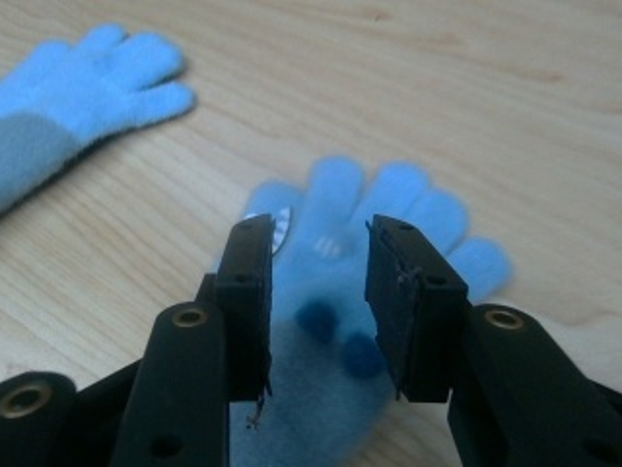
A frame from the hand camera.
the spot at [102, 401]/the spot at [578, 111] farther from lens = The spot at [578, 111]
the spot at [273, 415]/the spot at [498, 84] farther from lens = The spot at [498, 84]
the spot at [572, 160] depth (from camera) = 7 inches
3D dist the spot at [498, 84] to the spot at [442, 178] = 2 inches
